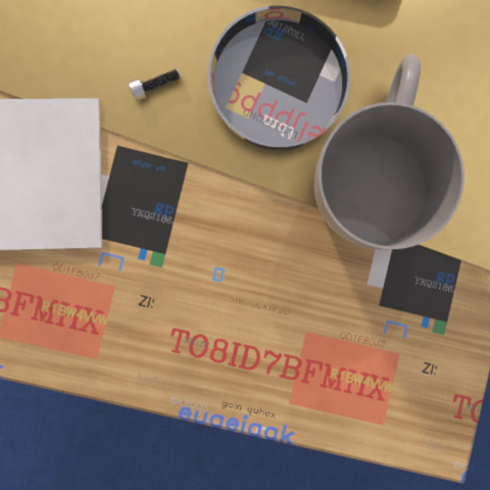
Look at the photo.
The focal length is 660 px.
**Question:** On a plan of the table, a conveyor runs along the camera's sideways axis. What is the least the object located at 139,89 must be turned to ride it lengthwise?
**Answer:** Roughly 23°.

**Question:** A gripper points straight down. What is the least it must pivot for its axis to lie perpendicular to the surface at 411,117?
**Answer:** Roughly 89°.

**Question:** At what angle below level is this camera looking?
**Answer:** Roughly 88°.

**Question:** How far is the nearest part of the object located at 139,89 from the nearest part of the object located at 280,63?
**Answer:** Roughly 1.8 cm.

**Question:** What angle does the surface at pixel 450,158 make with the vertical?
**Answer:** Roughly 1°.

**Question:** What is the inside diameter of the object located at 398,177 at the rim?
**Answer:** Roughly 7.4 cm.

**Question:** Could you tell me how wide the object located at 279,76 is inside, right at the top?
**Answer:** Roughly 8.1 cm.

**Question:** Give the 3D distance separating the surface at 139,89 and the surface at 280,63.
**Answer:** Roughly 8.7 cm.

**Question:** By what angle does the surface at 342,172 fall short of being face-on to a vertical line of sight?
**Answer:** Roughly 0°.

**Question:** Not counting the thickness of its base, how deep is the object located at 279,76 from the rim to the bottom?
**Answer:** Roughly 1.5 cm.

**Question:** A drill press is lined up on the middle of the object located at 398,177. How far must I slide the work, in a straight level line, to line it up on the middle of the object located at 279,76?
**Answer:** Roughly 8.6 cm.

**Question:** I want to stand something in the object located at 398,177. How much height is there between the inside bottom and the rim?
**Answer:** Roughly 6.1 cm.

